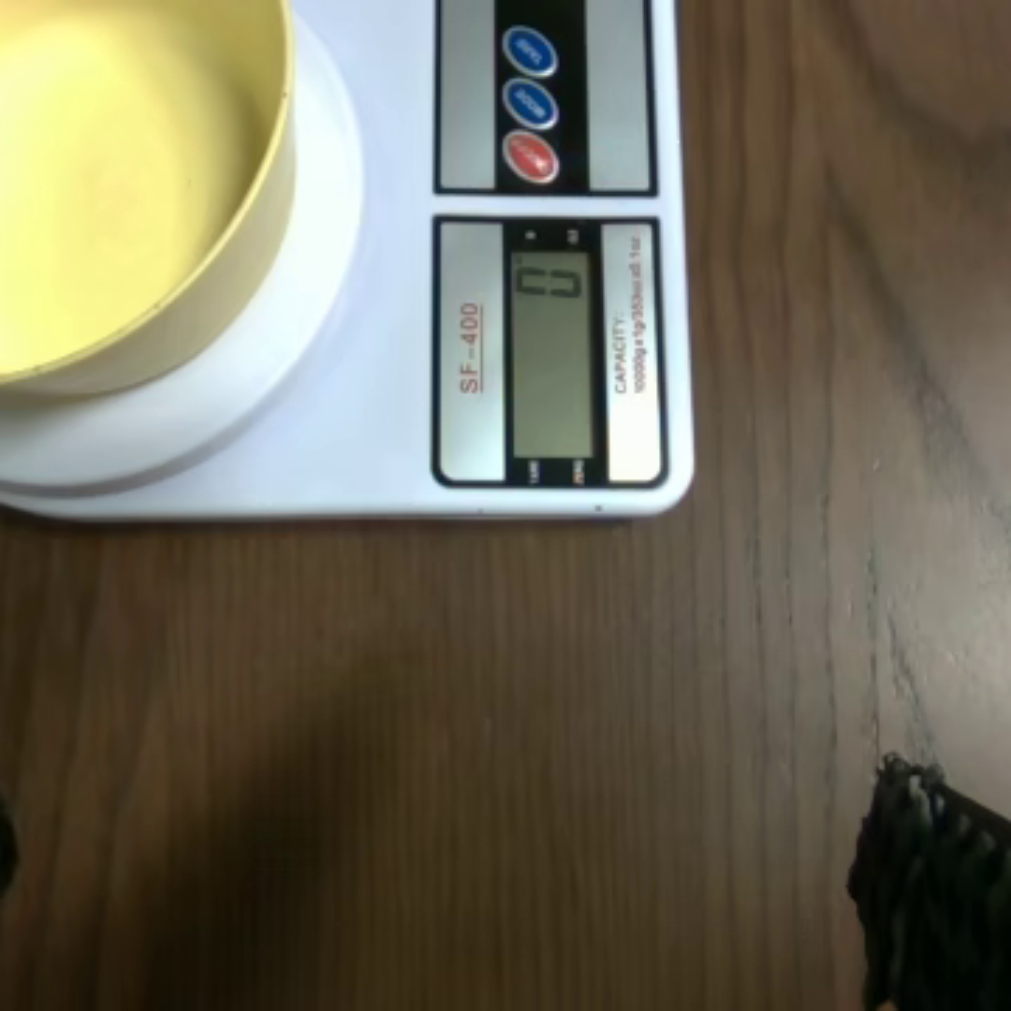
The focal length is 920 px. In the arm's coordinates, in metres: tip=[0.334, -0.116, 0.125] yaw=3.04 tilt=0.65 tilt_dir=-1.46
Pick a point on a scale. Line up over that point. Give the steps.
Scale: at (442, 377)
Going straight down, the gripper lands at: (515, 739)
Error right in the picture ≈ -0.016 m
Error up in the picture ≈ 0.086 m
Picture right, in the arm's axes = (cos(yaw), sin(yaw)) = (cos(3.04), sin(3.04)) = (-0.995, 0.101)
Picture up, in the arm's axes = (-sin(yaw), cos(yaw)) = (-0.101, -0.995)
Move = error right × picture right + error up × picture up = -0.016 × (-0.995, 0.101) + 0.086 × (-0.101, -0.995) = (0.007, -0.087) m
Target = tip + move = (0.334, -0.116) + (0.007, -0.087) = (0.341, -0.203) m
Distance to move = √(0.007² + (-0.087)²) = 0.087 m
Already lined up (within 0.02 m)? 0.087 ≥ 0.02, so no
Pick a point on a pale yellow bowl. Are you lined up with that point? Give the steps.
Pale yellow bowl: at (4, 164)
Going straight down, the gripper lands at: (515, 739)
Error right in the picture ≈ -0.119 m
Error up in the picture ≈ 0.135 m
Picture right, in the arm's axes = (cos(yaw), sin(yaw)) = (cos(3.04), sin(3.04)) = (-0.995, 0.101)
Picture up, in the arm's axes = (-sin(yaw), cos(yaw)) = (-0.101, -0.995)
Move = error right × picture right + error up × picture up = -0.119 × (-0.995, 0.101) + 0.135 × (-0.101, -0.995) = (0.105, -0.146) m
Target = tip + move = (0.334, -0.116) + (0.105, -0.146) = (0.439, -0.262) m
Distance to move = √(0.105² + (-0.146)²) = 0.180 m
Lined up (within 0.02 m)? 0.180 ≥ 0.02, so no
